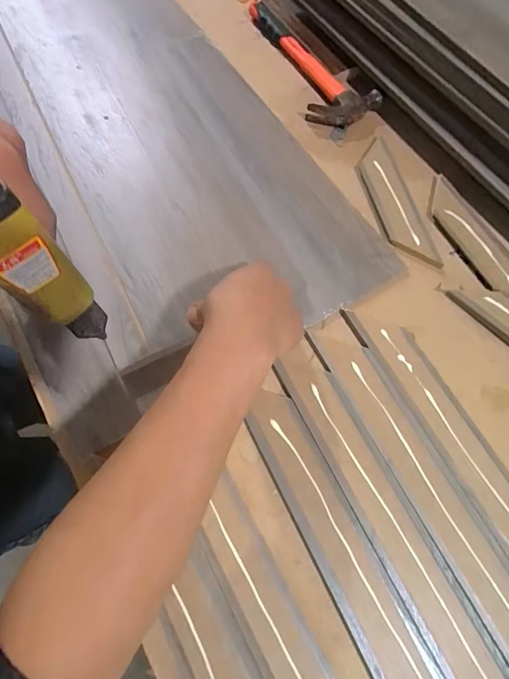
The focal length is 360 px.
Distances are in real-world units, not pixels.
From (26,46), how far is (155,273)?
0.373 metres

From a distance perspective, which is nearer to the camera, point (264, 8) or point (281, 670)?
point (281, 670)

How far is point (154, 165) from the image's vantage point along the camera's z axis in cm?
40.6

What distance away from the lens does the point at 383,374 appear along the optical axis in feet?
1.112

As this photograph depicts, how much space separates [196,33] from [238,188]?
0.960 feet

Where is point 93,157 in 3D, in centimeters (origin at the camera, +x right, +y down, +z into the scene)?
(-18.0, -20.4, 39.8)

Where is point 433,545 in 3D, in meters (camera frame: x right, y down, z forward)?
(0.143, 0.165, 0.286)

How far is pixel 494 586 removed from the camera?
0.907ft

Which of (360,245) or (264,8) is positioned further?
(264,8)

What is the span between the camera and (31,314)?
34.4 cm

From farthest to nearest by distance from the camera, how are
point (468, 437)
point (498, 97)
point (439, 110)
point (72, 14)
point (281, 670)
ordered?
1. point (72, 14)
2. point (439, 110)
3. point (498, 97)
4. point (468, 437)
5. point (281, 670)

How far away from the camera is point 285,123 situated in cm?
46.3

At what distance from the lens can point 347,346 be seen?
1.138ft

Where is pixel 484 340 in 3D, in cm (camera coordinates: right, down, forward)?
(23.4, 0.1, 36.3)

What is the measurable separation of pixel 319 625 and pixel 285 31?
700 millimetres

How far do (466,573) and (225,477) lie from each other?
202 millimetres

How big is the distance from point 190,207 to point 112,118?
0.520ft

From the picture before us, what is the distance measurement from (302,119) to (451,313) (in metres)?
0.310

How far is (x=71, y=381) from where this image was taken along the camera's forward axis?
12.92 inches

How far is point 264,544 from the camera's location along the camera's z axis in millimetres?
285

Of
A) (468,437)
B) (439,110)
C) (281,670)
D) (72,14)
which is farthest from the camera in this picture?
(72,14)

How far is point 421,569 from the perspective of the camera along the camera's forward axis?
0.279 meters

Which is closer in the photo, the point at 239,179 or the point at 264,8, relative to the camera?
the point at 239,179
